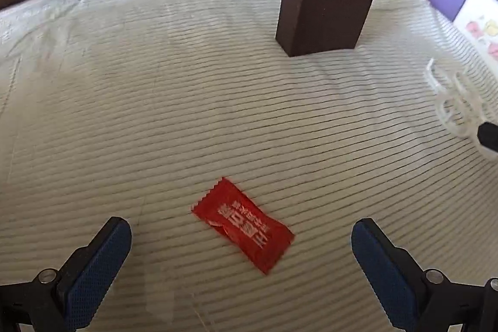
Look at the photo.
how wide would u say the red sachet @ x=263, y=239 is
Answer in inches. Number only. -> 0.8
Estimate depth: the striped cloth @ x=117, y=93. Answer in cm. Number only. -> 15.4
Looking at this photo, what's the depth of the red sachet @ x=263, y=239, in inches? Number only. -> 4.6
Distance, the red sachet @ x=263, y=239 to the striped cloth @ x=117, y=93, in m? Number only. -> 0.122
